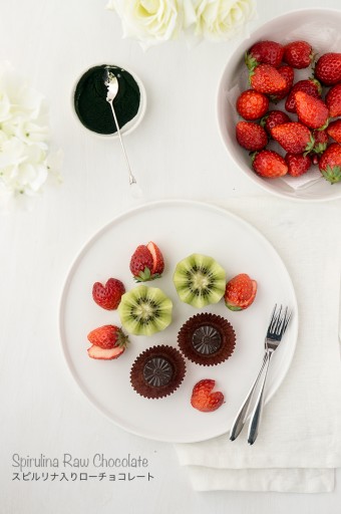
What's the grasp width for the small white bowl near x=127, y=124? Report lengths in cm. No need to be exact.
About 7 centimeters across.
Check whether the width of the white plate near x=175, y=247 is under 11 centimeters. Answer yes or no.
No.
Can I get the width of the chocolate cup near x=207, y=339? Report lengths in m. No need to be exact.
0.05 meters
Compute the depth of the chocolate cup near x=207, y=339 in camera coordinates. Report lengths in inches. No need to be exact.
The depth is 32 inches.
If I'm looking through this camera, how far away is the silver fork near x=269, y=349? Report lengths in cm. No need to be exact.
Roughly 82 centimeters from the viewpoint.
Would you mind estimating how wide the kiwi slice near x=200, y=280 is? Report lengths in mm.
The kiwi slice near x=200, y=280: about 50 millimeters.
